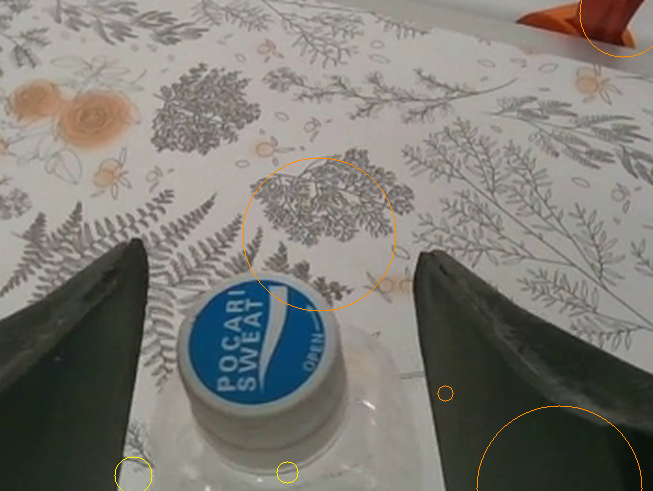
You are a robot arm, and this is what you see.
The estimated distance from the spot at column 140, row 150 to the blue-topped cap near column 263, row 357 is 0.26 m.
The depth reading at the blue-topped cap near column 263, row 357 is 0.13 m.
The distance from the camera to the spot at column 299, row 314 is 0.13 m.
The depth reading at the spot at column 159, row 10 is 0.43 m.
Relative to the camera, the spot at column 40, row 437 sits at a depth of 0.09 m.
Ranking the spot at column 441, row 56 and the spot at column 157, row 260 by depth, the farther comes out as the spot at column 441, row 56.
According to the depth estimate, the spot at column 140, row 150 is 0.37 m from the camera.
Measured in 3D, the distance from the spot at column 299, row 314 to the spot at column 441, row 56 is 0.29 m.
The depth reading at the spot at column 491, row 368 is 0.10 m.
